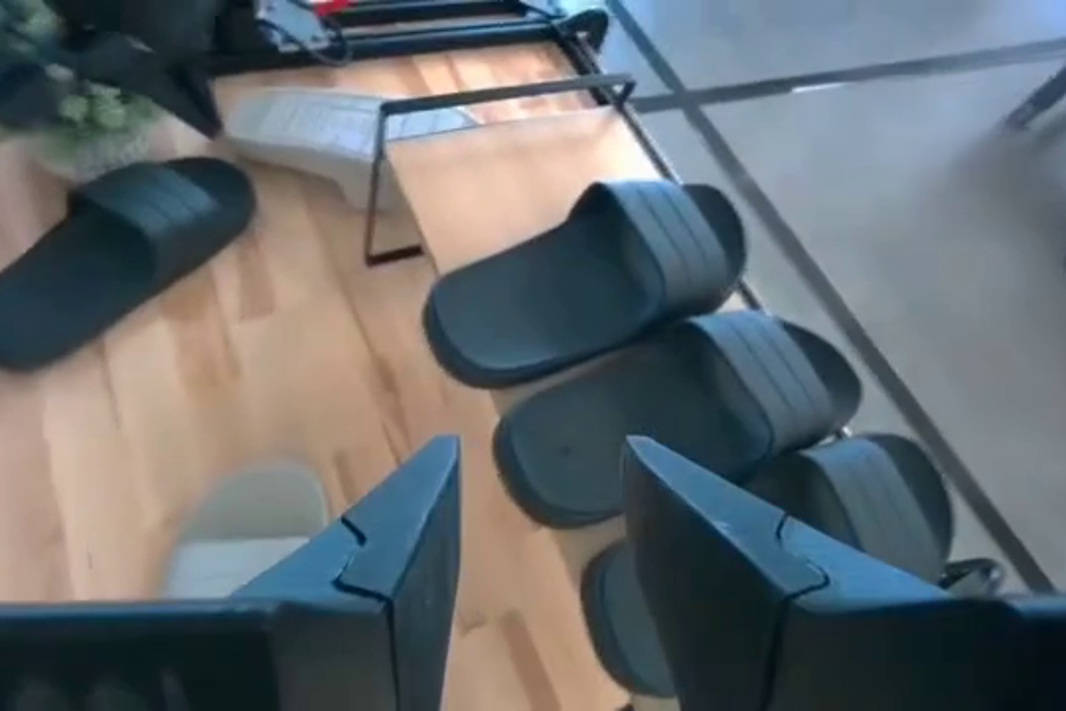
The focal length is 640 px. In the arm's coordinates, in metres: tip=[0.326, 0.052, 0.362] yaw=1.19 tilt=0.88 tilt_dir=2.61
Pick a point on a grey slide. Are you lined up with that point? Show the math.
Grey slide: at (739, 388)
Going straight down, the gripper lands at: (418, 645)
Gap right in the image ≈ 0.154 m
Gap up in the image ≈ 0.116 m
Image right, in the arm's axes = (cos(yaw), sin(yaw)) = (cos(1.19), sin(1.19)) = (0.372, 0.928)
Image up, in the arm's axes = (-sin(yaw), cos(yaw)) = (-0.928, 0.372)
Move = gap right · image right + gap up · image up = 0.154 · (0.372, 0.928) + 0.116 · (-0.928, 0.372) = (-0.050, 0.186) m
New position = tip + move = (0.326, 0.052) + (-0.050, 0.186) = (0.276, 0.238) m
Length of the move = √((-0.050)² + 0.186²) = 0.193 m
Lined up (within 0.02 m)? 0.193 ≥ 0.02, so no
